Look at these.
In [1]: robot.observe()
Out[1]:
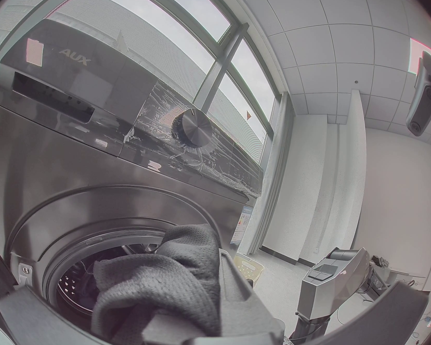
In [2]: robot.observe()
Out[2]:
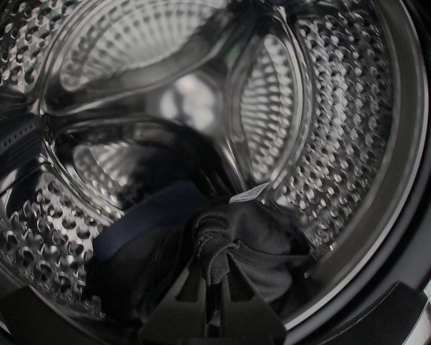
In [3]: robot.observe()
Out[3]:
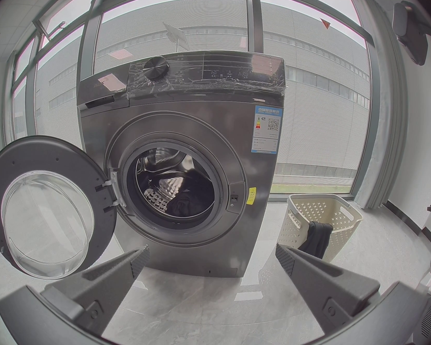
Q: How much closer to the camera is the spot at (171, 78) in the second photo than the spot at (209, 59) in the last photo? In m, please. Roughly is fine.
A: 0.1 metres.
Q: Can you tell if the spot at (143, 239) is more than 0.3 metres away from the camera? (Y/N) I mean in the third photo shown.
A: Y.
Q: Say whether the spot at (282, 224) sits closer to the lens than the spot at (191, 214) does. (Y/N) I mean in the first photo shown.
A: N.
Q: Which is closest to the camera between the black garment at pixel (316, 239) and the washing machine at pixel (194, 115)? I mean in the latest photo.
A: The washing machine.
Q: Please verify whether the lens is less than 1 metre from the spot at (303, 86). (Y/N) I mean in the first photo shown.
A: N.
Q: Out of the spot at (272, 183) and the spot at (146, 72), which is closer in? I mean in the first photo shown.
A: The spot at (146, 72).
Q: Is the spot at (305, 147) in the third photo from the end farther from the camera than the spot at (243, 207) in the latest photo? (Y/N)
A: Y.
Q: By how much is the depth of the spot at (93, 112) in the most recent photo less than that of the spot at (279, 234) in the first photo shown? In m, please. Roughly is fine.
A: 1.8 metres.
